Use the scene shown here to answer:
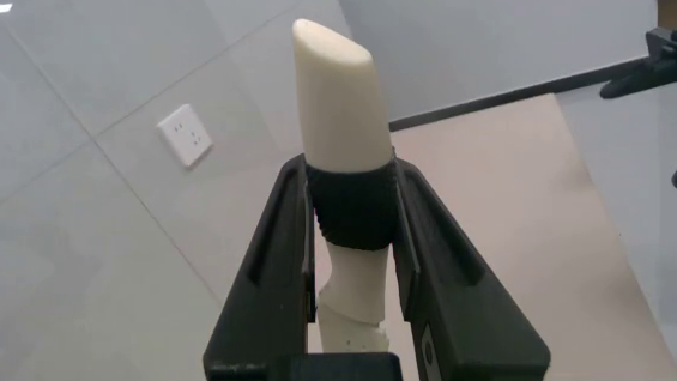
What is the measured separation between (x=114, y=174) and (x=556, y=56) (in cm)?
241.7

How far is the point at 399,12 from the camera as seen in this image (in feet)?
6.640

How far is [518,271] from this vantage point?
0.582 metres

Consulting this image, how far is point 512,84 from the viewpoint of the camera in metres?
2.285

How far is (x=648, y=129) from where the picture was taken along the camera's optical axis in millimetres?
2064

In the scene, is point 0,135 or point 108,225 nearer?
point 0,135

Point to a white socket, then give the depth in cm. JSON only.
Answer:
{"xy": [185, 135], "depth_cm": 64.7}

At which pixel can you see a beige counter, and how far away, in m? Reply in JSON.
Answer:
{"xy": [514, 173], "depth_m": 0.772}

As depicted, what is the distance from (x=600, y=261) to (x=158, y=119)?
0.674m

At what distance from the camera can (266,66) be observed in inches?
36.11

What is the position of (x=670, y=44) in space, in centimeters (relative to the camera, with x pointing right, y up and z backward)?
(38.8, 17.1, -47.0)

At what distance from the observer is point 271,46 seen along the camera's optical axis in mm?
955

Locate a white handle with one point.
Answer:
(334,76)

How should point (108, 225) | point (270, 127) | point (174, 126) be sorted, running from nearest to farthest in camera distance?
point (108, 225)
point (174, 126)
point (270, 127)

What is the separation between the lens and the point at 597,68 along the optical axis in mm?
2297

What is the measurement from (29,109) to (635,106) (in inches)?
108.56

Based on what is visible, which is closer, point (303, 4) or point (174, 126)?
point (174, 126)

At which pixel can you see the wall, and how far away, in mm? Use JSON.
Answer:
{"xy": [59, 280], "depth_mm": 433}

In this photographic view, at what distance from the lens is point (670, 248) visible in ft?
4.752

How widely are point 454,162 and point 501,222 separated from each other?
23.6cm

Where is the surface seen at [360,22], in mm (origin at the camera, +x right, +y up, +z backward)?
(109, 872, -2025)
